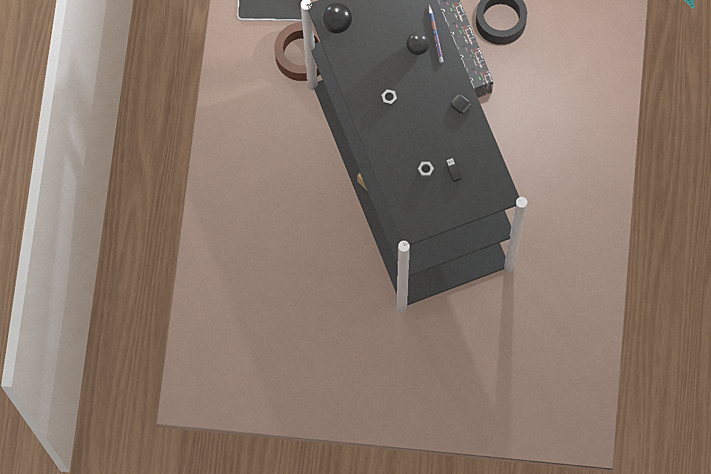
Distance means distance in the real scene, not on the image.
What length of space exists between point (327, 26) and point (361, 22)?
7.6cm

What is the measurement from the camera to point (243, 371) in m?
4.933

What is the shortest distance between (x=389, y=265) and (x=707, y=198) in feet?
3.347

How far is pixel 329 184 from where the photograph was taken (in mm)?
5037

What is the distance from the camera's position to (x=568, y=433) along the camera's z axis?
16.051 ft

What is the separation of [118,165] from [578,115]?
1188mm

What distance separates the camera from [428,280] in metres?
4.967

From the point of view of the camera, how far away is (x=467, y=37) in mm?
5044

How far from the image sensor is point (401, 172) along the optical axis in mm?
4557

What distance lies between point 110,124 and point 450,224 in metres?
1.342

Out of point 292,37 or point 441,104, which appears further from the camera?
point 292,37

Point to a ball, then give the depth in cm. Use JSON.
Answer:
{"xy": [418, 43], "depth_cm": 458.1}

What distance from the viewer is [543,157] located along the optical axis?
16.560 feet

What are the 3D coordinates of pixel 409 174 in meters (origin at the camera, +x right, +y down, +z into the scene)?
(0.100, -0.115, 4.556)

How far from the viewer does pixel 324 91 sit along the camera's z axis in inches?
199.89

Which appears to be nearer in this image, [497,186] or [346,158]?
[497,186]

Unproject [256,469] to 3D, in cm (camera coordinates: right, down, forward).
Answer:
(-22.0, 51.9, 550.4)
